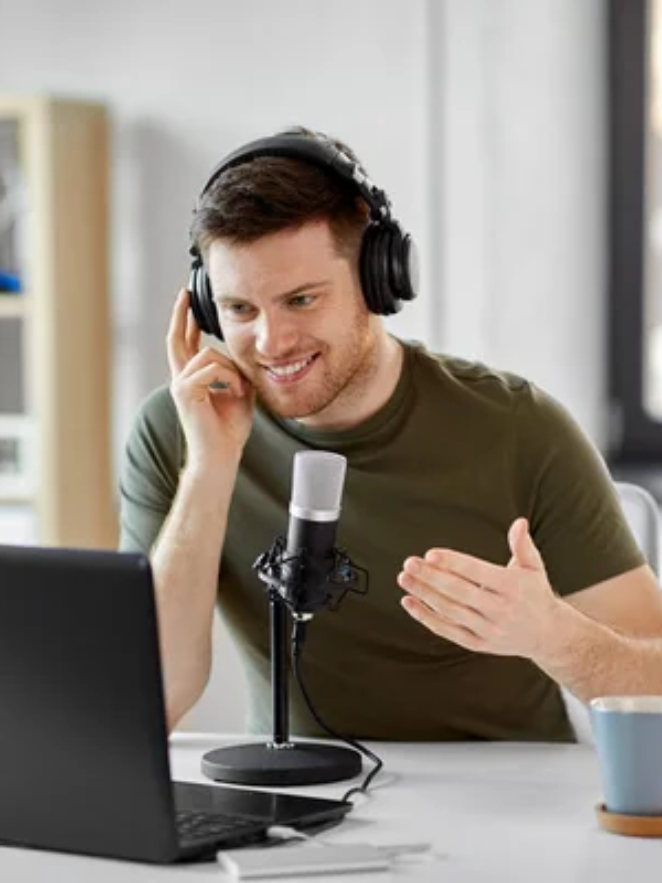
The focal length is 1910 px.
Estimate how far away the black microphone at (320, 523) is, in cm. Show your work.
Edges: (321, 451), (302, 614)
True size across the view ≈ 15.6 cm
Apparent size = √((321 - 302)² + (614 - 451)²) = 164 px
Depth = focal length × true size / apparent size = 1910 × 15.6 / 164 = 181.7 cm
